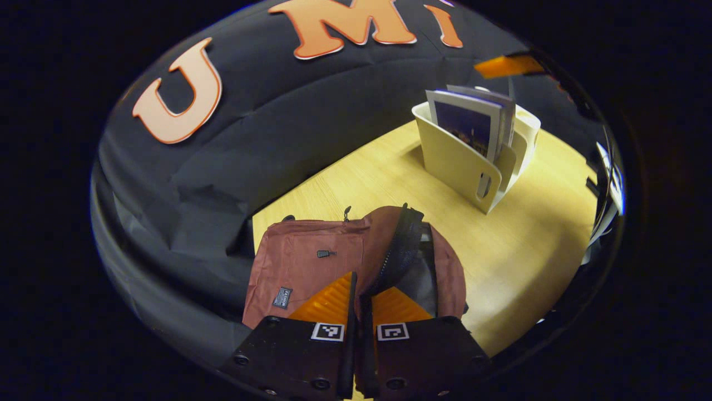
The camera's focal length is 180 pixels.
Is the spot at (249,316) located more distant from the camera compared to the spot at (208,175)?
A) No B) Yes
Answer:
A) No
Estimate the distance between the camera and the maroon schoolbag near (306,262).
A) 32.2 centimetres B) 122.2 centimetres C) 50.2 centimetres D) 78.4 centimetres
Answer:
A) 32.2 centimetres
What's the depth of the cream bookshelf near (461,161) in this frame?
A) 63.9 centimetres B) 136.2 centimetres C) 30.0 centimetres
Answer:
C) 30.0 centimetres
